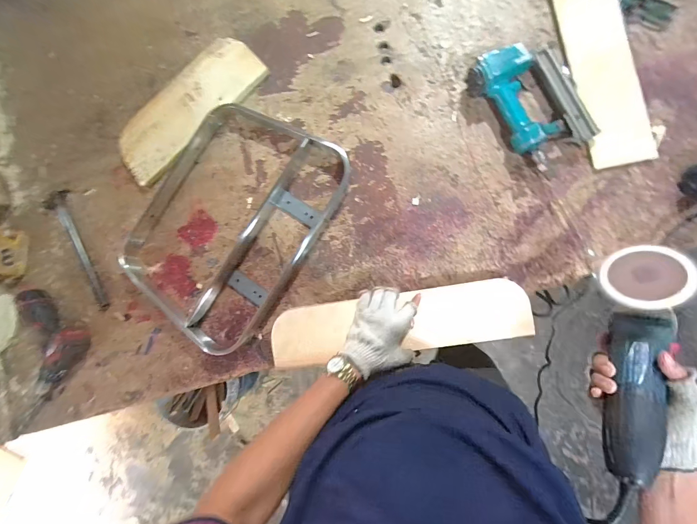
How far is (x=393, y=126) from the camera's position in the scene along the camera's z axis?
65.2cm

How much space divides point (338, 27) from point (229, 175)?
1.270ft

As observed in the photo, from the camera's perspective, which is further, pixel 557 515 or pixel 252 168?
pixel 252 168

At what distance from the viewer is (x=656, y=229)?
56.5 cm

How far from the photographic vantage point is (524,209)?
0.604 metres

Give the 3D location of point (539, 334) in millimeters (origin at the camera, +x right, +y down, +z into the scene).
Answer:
(747, 284, 1260)

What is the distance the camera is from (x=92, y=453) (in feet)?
4.584

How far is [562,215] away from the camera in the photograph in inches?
23.16

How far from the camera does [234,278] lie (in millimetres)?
660

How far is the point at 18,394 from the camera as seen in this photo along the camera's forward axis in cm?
70.5

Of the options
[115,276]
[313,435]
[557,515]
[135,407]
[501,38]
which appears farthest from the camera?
[135,407]

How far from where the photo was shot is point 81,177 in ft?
2.371

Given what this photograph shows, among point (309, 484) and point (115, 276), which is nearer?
point (309, 484)

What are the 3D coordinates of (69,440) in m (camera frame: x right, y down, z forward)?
(-1.207, 0.772, 1.392)

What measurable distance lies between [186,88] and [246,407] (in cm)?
118.8

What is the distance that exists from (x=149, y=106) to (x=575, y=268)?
2.977 ft

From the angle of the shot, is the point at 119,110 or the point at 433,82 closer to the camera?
the point at 433,82

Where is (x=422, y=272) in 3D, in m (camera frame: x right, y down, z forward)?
(0.143, 0.020, 0.620)

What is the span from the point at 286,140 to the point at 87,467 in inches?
66.27

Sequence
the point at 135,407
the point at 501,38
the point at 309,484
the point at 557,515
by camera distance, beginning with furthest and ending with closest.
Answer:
the point at 135,407 → the point at 501,38 → the point at 309,484 → the point at 557,515

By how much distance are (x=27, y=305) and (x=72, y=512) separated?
143.1cm

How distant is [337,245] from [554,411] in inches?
43.46

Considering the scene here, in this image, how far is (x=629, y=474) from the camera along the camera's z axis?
0.348 meters
